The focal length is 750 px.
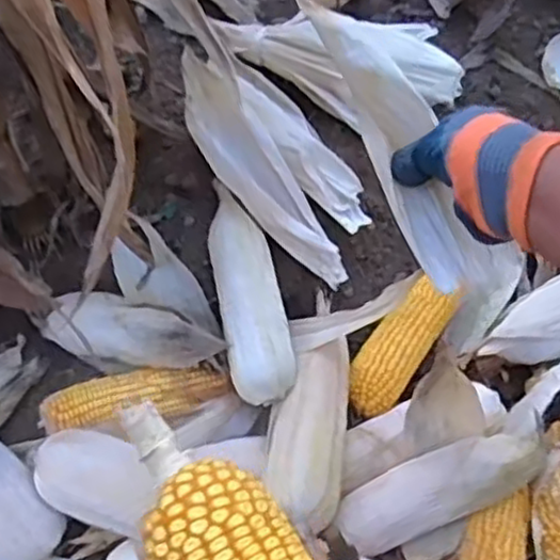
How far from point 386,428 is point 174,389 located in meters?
0.20

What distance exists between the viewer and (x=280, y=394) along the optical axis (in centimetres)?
68.0

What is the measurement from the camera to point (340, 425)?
68.4cm

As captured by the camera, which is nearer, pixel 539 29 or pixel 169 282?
pixel 169 282

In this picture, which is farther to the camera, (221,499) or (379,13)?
(379,13)

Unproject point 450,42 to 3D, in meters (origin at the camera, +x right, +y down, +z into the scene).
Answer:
(0.202, -0.282, 0.880)

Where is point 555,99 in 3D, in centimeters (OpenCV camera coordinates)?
(31.1, -20.4, 84.4)

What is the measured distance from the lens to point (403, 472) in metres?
0.66

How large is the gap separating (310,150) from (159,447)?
0.46 meters

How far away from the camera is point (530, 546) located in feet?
2.15

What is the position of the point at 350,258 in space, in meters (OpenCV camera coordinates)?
(0.072, -0.022, 0.773)

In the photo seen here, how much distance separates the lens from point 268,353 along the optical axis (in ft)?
2.20

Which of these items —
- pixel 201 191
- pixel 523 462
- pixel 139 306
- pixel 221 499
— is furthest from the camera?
pixel 201 191

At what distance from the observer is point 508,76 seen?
84.3 centimetres

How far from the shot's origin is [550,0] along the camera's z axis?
867 millimetres

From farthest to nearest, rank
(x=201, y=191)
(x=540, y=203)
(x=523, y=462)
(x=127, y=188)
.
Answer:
1. (x=201, y=191)
2. (x=523, y=462)
3. (x=127, y=188)
4. (x=540, y=203)

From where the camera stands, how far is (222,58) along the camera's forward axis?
15.42 inches

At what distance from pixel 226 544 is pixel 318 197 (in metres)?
0.50

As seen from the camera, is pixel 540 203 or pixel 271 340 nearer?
pixel 540 203

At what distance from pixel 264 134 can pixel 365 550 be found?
394 mm

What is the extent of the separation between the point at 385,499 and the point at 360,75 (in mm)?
368

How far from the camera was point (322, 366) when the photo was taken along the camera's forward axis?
69.2cm

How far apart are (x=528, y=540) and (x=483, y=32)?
1.784 ft
